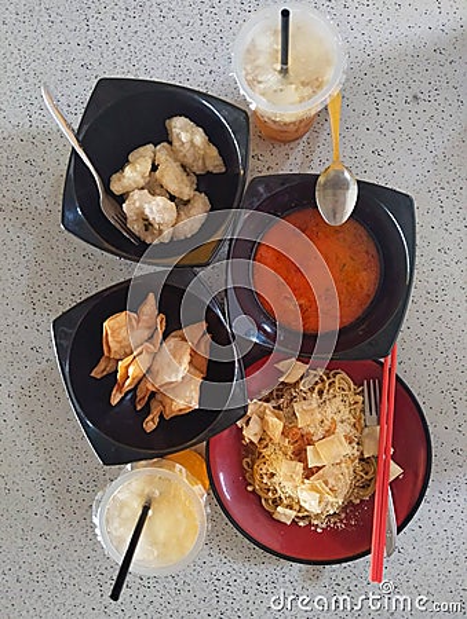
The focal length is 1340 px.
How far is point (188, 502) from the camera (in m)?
1.276
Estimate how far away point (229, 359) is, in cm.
126.0
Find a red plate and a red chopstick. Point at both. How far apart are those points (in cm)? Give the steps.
Red plate: pixel (356, 515), depth ≈ 130.4 cm
Red chopstick: pixel (383, 465), depth ≈ 124.9 cm
Difference in the image plane ≈ 5.9 cm
Depth difference = 130.4 − 124.9 = 5.5 cm
Distance = √(difference in the image plane² + depth difference²) = √(5.9² + 5.5²) = 8.1 cm
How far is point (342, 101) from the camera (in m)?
1.305
